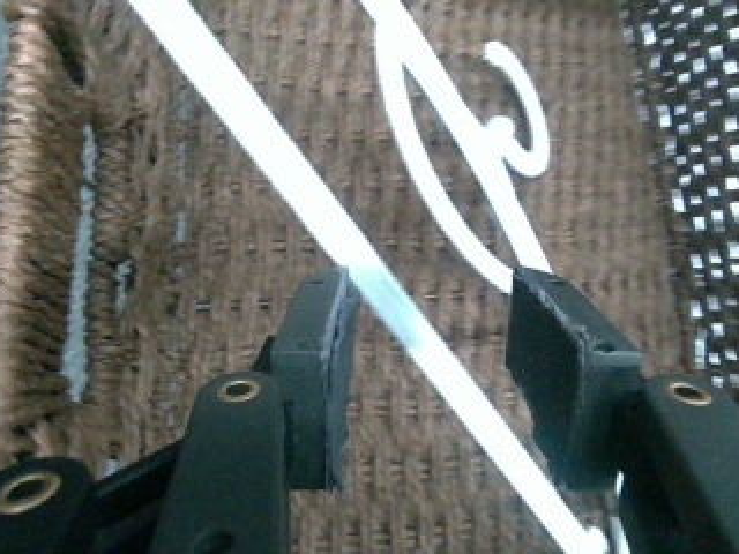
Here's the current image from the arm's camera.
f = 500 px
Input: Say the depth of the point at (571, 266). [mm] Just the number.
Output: 246
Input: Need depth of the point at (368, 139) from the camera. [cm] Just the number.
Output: 23.9
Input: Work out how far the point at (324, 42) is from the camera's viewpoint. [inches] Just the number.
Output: 9.6
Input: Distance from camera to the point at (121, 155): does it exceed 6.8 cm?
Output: yes
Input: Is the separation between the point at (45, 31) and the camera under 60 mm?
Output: no
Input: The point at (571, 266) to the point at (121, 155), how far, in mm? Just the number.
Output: 201
